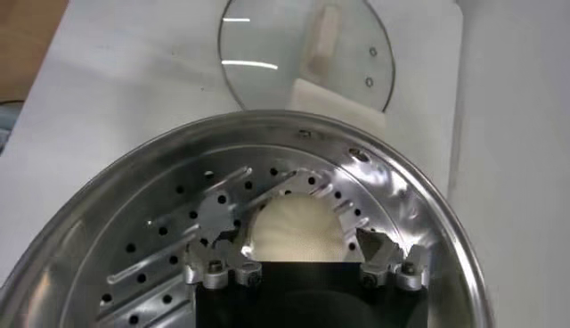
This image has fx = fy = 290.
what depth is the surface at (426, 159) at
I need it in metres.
0.471m

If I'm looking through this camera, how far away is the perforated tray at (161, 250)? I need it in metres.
0.220m

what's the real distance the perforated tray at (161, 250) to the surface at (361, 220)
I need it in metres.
0.166m

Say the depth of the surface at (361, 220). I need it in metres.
0.259m

